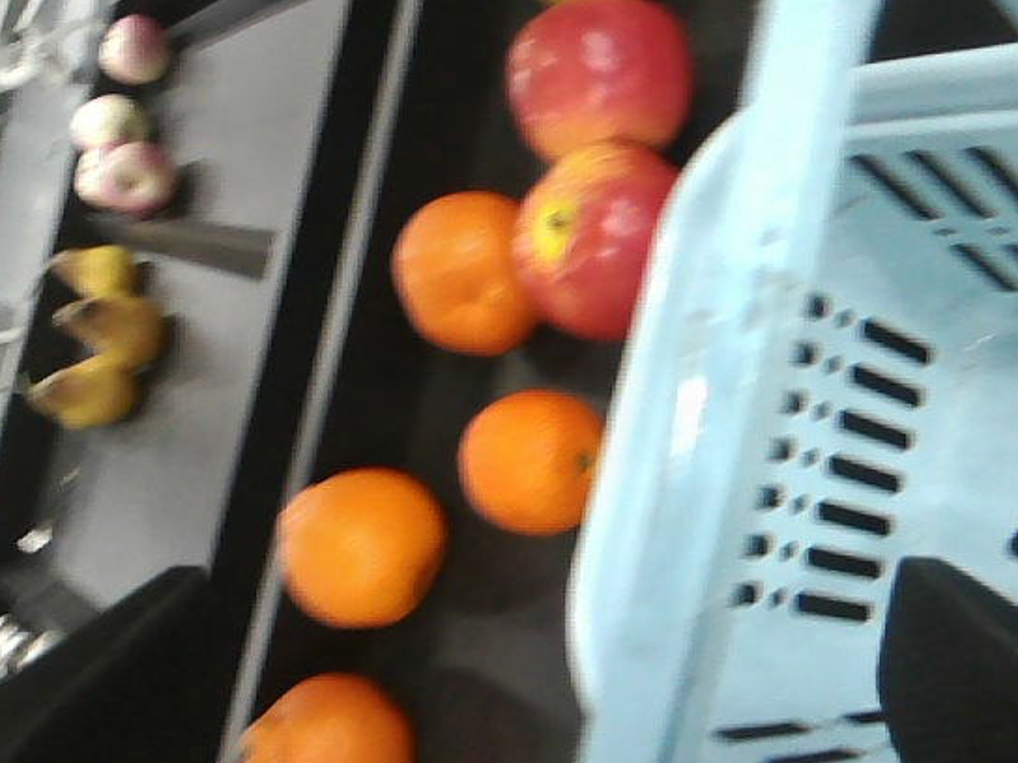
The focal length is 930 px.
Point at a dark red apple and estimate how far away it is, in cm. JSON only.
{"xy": [599, 68], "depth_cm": 44.3}
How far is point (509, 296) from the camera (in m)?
0.502
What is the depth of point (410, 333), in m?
0.626
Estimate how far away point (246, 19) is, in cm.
103.8
